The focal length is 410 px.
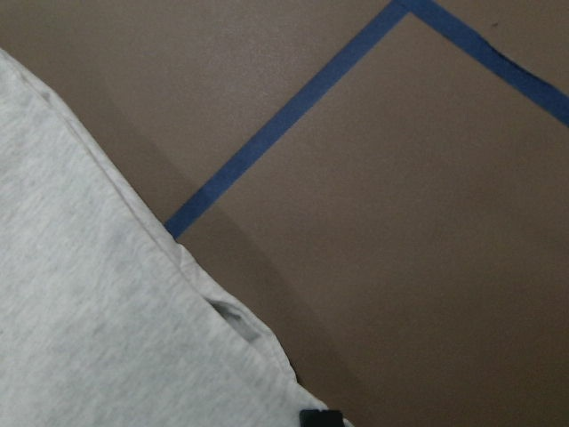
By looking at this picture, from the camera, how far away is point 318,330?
16.8 centimetres

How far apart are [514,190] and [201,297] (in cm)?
13.5

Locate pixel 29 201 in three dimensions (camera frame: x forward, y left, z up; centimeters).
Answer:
(20.1, 12.6, 0.5)

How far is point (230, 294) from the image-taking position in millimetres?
179

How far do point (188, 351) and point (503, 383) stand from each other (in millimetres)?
123

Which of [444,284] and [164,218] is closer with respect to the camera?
[444,284]

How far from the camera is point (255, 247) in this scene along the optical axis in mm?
181

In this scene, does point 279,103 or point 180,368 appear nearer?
point 180,368

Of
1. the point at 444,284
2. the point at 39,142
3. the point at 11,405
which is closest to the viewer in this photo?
the point at 444,284

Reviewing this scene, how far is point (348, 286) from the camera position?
0.556 ft

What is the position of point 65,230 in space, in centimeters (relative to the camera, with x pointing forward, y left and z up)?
(19.3, 10.3, -0.9)

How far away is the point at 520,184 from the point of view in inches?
6.42

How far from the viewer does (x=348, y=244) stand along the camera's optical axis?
0.173 m

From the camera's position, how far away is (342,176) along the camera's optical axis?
180 millimetres

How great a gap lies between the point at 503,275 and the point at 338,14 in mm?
138

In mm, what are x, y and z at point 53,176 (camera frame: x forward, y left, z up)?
(202, 114, 17)

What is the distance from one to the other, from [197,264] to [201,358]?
1.57 inches

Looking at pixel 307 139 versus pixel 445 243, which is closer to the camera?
pixel 445 243

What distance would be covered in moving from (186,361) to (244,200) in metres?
0.073

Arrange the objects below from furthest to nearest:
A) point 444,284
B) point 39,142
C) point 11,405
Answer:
point 39,142 > point 11,405 > point 444,284

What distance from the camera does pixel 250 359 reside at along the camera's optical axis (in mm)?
166

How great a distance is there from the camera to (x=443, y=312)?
0.524 feet

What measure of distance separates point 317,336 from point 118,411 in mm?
92
